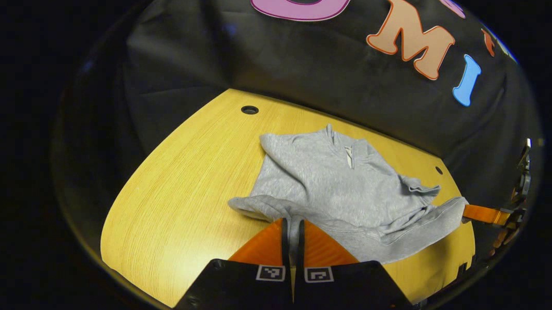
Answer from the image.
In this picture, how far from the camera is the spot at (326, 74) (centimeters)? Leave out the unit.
41.3
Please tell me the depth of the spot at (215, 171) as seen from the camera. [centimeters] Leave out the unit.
29.8
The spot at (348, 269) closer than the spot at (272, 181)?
Yes
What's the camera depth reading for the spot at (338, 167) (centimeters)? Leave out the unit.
33.6
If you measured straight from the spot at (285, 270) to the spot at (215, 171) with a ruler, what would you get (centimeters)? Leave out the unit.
26.4
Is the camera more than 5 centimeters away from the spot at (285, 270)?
Yes
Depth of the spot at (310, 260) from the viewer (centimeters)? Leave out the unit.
7.8
